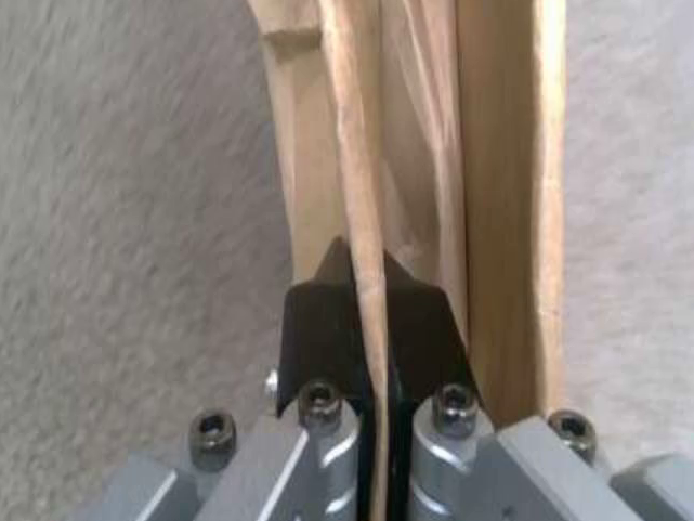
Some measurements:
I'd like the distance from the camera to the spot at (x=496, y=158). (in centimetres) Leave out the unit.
14.6
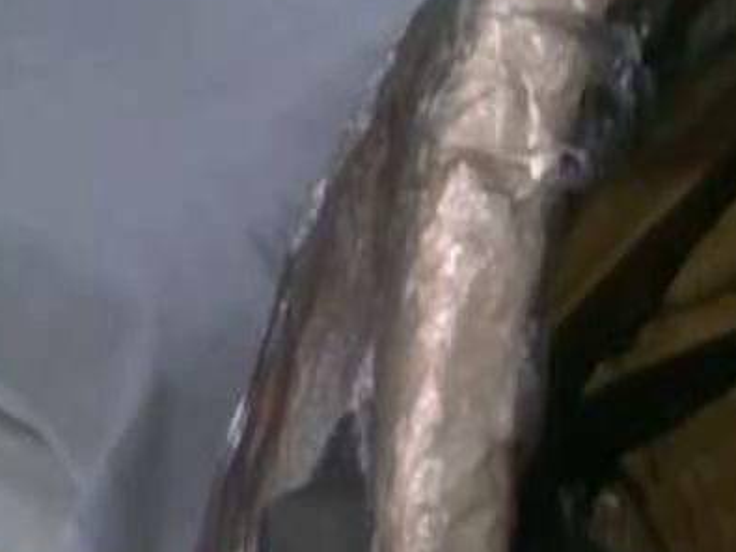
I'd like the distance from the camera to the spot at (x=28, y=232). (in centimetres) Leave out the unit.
45.1
